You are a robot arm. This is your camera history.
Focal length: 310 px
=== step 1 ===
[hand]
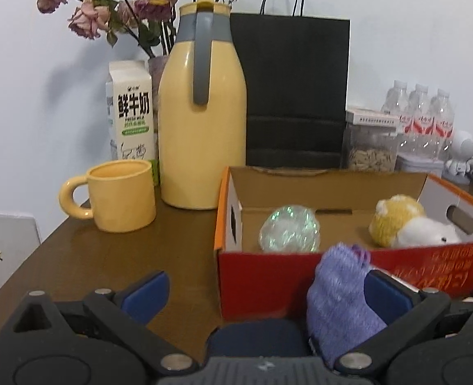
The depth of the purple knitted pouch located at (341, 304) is 170 mm.
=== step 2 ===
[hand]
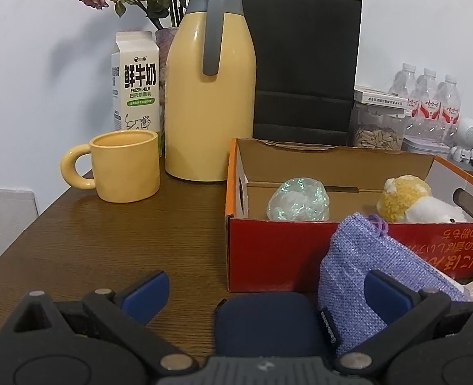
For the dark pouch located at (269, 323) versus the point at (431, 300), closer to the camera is the point at (431, 300).
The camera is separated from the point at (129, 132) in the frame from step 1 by 510 mm.
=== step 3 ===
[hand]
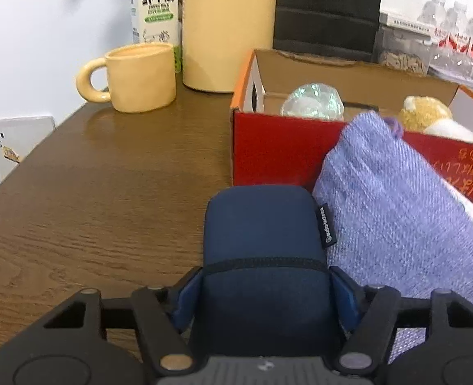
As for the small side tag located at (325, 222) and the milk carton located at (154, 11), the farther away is the milk carton.
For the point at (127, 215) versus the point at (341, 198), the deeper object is the point at (127, 215).
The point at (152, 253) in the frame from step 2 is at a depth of 291 mm.
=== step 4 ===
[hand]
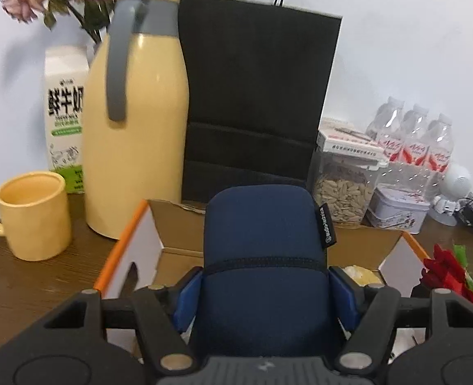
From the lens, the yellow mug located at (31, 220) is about 287 mm away.
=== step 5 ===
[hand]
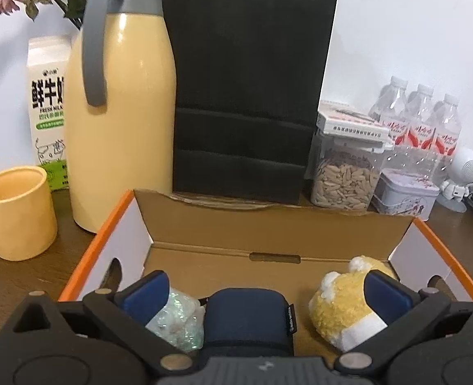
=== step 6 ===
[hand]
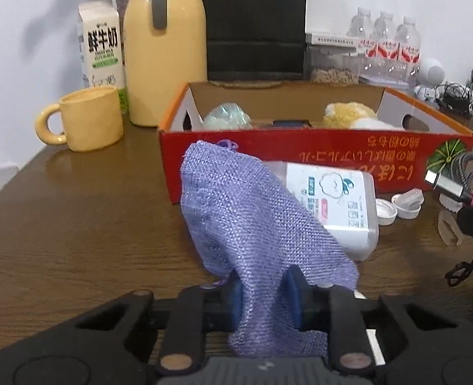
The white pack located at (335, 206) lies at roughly 192 mm from the camera.
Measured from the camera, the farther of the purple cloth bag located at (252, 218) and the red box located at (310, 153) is the red box.
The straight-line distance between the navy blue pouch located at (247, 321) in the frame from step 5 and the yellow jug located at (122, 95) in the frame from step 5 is 237 mm.
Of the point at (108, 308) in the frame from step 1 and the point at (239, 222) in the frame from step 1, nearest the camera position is the point at (108, 308) in the frame from step 1.
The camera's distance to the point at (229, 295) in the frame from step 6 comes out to 101 mm.
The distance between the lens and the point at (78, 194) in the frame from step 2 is 404 mm.
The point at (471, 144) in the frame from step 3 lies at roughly 189 mm from the camera.
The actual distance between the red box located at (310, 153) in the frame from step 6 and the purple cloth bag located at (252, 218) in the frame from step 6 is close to 135 mm.
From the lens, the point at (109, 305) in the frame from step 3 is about 93 mm away.
